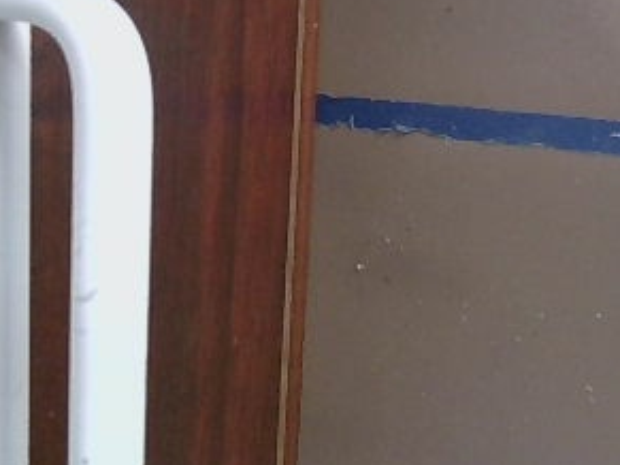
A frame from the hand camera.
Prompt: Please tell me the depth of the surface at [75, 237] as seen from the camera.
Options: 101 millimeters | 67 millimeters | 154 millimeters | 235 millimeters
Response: 154 millimeters

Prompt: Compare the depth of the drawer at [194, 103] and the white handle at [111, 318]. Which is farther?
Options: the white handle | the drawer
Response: the drawer

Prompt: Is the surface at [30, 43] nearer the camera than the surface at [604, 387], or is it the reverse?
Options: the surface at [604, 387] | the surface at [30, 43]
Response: the surface at [30, 43]

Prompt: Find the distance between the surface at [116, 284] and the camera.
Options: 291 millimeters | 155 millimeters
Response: 155 millimeters

